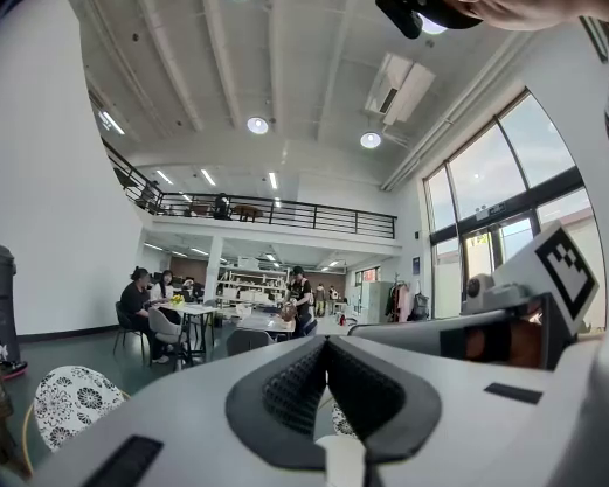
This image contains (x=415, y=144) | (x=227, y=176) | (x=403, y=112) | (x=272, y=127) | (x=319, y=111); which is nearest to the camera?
(x=403, y=112)

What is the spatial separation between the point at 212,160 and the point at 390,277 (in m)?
7.069

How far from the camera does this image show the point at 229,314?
14.675ft

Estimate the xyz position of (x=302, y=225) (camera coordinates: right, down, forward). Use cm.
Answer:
(-7.4, -53.1, 529.2)

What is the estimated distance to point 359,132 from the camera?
4749 mm

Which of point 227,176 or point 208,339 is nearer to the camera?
point 208,339

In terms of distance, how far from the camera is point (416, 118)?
11.677 feet

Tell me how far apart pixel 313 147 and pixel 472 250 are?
17.713ft

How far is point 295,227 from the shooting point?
4.797 metres

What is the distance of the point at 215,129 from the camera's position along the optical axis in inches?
208.54

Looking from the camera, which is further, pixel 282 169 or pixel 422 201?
pixel 282 169

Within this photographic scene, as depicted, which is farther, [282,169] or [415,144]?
[282,169]

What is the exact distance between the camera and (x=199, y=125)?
4.922 metres

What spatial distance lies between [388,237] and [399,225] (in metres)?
0.499

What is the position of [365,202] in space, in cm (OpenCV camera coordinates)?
(196.3, -135.0, 546.1)

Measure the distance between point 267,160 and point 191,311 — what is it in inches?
196.43

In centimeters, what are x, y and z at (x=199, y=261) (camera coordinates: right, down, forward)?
(-559.9, 89.4, 869.6)

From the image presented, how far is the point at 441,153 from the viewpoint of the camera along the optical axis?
323.7 centimetres

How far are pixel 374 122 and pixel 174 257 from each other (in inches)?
427.45

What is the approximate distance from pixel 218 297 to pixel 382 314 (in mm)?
4891

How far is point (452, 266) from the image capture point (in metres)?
3.136

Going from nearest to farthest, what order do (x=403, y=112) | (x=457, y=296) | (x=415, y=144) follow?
1. (x=457, y=296)
2. (x=403, y=112)
3. (x=415, y=144)

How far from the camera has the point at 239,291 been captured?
15.215ft
